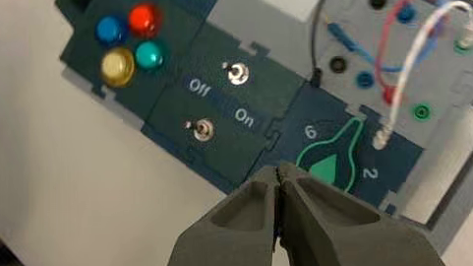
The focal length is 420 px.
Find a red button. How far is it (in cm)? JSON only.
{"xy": [143, 19], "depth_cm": 35.6}
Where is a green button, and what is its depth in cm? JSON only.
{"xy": [148, 54], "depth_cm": 35.1}
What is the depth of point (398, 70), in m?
0.301
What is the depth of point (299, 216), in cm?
10.7
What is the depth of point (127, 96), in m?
0.363
